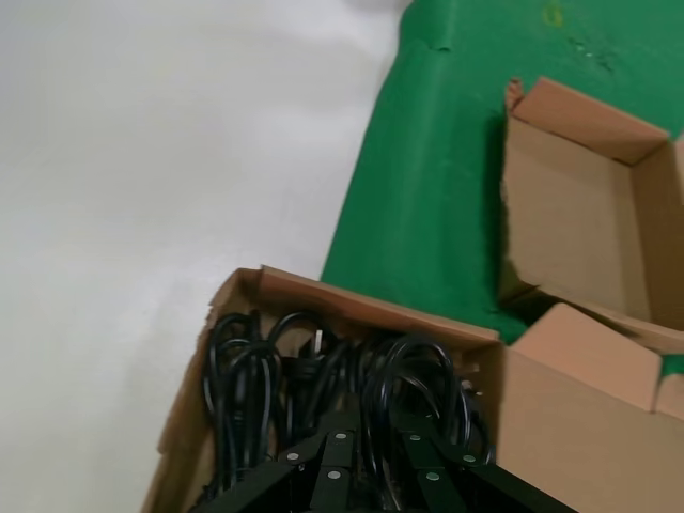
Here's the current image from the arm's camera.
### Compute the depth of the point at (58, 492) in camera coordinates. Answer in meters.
About 0.251 meters from the camera.

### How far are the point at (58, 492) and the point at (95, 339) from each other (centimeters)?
That's roughly 9.3 centimeters.

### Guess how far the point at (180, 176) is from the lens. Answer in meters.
About 0.352 meters from the camera.

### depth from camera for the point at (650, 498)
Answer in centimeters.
Roughly 32.4 centimeters from the viewpoint.

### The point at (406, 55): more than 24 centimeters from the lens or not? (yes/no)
Yes

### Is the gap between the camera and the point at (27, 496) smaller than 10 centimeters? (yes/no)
No

